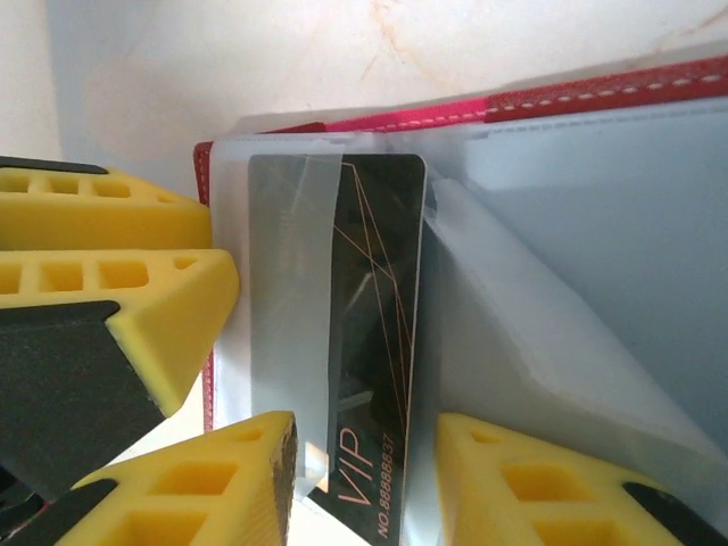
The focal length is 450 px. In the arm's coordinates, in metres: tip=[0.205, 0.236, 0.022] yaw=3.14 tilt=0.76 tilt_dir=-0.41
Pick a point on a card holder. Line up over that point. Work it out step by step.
Card holder: at (568, 97)
Spot straight below the gripper: (373, 429)
Gap right in the picture ≈ 0.031 m
Gap up in the picture ≈ 0.065 m
Picture right, in the arm's axes = (cos(yaw), sin(yaw)) = (cos(3.14), sin(3.14)) = (-1.000, 0.002)
Picture up, in the arm's axes = (-sin(yaw), cos(yaw)) = (-0.002, -1.000)
Move = gap right × picture right + gap up × picture up = 0.031 × (-1.000, 0.002) + 0.065 × (-0.002, -1.000) = (-0.031, -0.065) m
Target = tip + move = (0.205, 0.236) + (-0.031, -0.065) = (0.174, 0.171) m
Distance to move = √((-0.031)² + (-0.065)²) = 0.072 m
Lined up already (within 0.02 m)? 0.072 ≥ 0.02, so no
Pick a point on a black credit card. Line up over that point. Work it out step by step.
Black credit card: at (375, 342)
Spot straight below the gripper: (373, 429)
Gap right in the picture ≈ 0.000 m
Gap up in the picture ≈ 0.019 m
Picture right, in the arm's axes = (cos(yaw), sin(yaw)) = (cos(3.14), sin(3.14)) = (-1.000, 0.002)
Picture up, in the arm's axes = (-sin(yaw), cos(yaw)) = (-0.002, -1.000)
Move = gap right × picture right + gap up × picture up = 0.000 × (-1.000, 0.002) + 0.019 × (-0.002, -1.000) = (0.000, -0.019) m
Target = tip + move = (0.205, 0.236) + (0.000, -0.019) = (0.205, 0.217) m
Distance to move = √(0.000² + (-0.019)²) = 0.019 m
Lined up already (within 0.02 m)? 0.019 < 0.02, so yes
